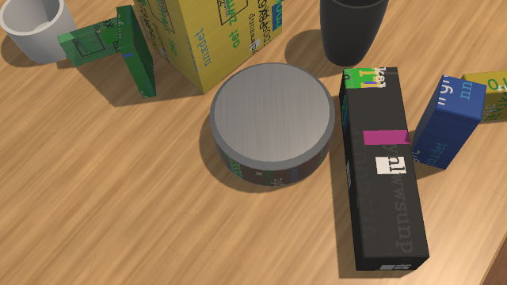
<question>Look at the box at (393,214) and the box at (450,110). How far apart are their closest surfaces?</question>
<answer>7 millimetres</answer>
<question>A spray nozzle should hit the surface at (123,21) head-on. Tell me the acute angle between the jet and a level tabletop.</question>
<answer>90°</answer>
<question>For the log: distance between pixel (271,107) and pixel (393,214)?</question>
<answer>104 millimetres</answer>
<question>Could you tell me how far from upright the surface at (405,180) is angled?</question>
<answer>90°</answer>
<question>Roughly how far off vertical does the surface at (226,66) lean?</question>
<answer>0°</answer>
